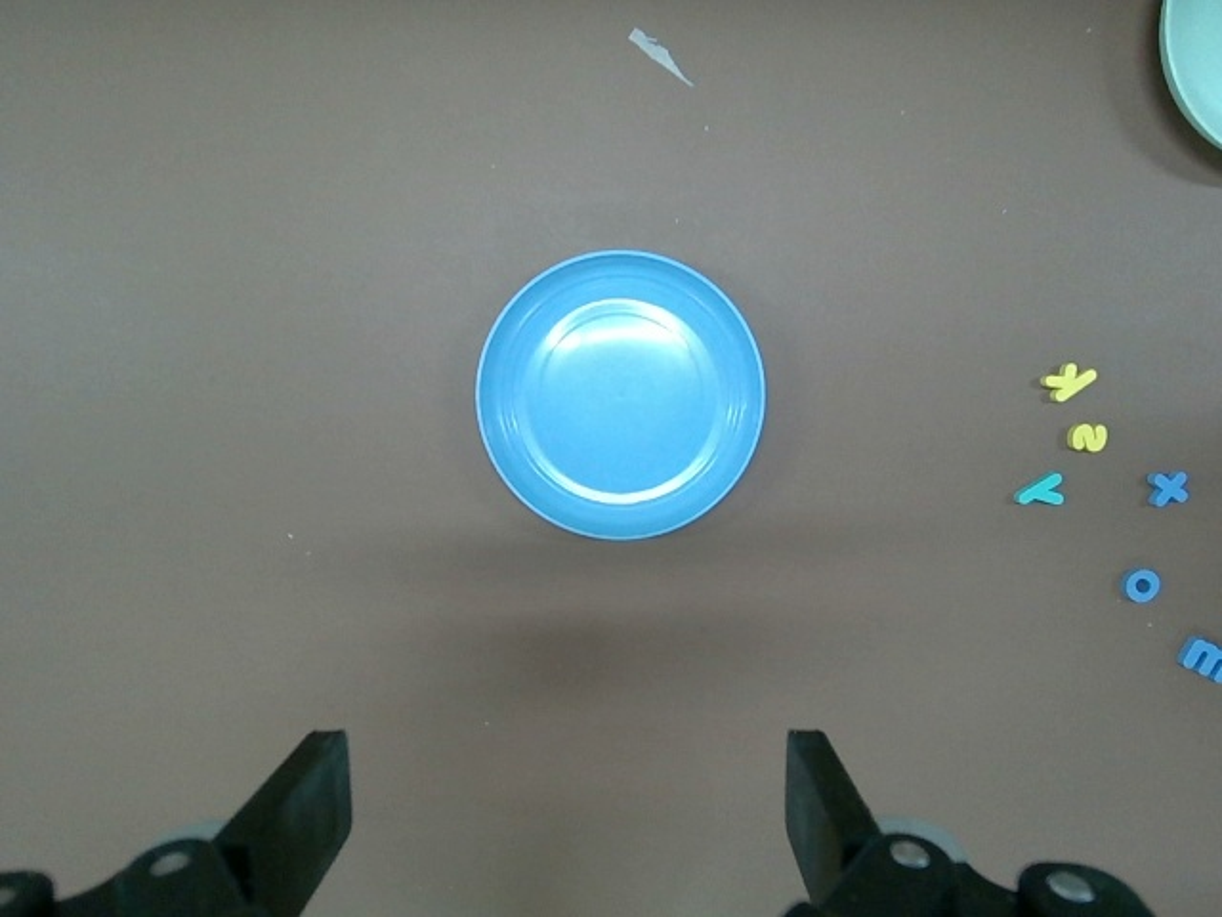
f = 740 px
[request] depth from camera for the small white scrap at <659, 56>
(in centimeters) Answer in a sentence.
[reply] Along the camera's viewing axis, the small white scrap at <659, 56> is 50 centimeters out.
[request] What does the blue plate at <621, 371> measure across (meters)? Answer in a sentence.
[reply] The real-world width of the blue plate at <621, 371> is close to 0.20 meters.
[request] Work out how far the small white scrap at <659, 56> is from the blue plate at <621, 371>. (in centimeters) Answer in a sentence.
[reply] The actual distance between the small white scrap at <659, 56> and the blue plate at <621, 371> is close to 22 centimeters.
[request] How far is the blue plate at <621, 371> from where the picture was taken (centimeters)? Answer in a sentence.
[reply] The range from the camera to the blue plate at <621, 371> is 52 centimeters.
